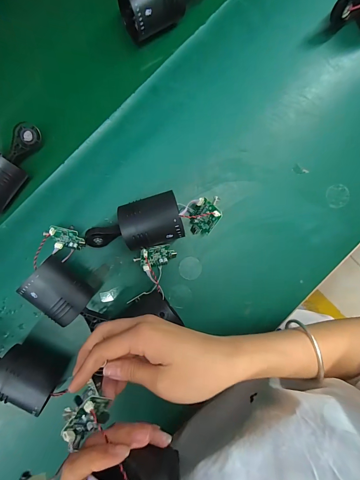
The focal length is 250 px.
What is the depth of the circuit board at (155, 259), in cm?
30.8
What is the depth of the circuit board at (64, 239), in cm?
30.6
